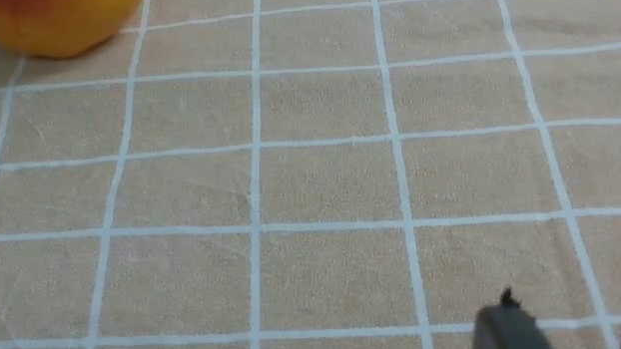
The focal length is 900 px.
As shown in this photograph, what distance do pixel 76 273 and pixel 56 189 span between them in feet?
0.13

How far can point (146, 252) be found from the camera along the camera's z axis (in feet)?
0.92

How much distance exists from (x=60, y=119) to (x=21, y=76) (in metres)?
0.03

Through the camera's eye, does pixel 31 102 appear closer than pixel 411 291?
No

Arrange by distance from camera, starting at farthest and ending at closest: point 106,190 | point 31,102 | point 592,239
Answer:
1. point 31,102
2. point 106,190
3. point 592,239

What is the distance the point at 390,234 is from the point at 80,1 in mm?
144

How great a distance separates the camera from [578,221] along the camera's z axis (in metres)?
0.28

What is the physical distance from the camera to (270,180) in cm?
30.1

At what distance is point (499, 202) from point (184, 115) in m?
0.12

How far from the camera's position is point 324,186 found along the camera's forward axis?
298 mm

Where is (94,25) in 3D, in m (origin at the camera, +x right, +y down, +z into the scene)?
(-0.083, -0.057, 0.340)

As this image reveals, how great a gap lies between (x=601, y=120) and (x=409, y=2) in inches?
3.67

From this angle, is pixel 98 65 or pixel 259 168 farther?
pixel 98 65

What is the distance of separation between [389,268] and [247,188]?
0.06 m

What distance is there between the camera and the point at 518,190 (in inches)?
11.47

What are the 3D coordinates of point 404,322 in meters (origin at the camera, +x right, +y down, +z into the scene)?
(0.026, 0.042, 0.259)

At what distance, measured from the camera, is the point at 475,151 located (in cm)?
30.5

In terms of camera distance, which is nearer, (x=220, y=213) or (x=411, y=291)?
(x=411, y=291)

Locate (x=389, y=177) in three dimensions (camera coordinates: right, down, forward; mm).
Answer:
(26, 1, 299)

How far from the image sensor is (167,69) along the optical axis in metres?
0.35

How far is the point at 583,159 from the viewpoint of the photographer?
300 millimetres

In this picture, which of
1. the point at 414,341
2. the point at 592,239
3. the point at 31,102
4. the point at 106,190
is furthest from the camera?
the point at 31,102

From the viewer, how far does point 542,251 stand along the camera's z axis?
0.27m
